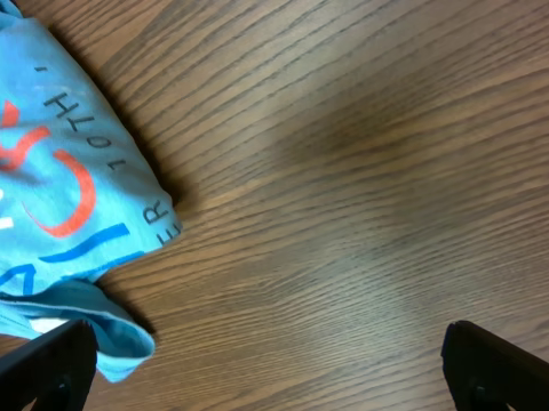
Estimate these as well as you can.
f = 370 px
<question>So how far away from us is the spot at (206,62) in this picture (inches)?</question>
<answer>About 8.9 inches.</answer>
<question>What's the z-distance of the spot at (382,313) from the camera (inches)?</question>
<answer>That's 10.5 inches.</answer>
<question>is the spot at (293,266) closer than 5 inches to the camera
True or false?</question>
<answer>false</answer>
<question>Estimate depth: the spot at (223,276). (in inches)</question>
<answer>The spot at (223,276) sits about 11.0 inches away.</answer>
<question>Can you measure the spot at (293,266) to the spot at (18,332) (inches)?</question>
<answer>Straight line: 9.3 inches.</answer>
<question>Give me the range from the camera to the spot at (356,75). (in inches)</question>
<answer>Maybe 8.5 inches.</answer>
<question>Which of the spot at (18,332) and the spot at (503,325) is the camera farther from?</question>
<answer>the spot at (18,332)</answer>
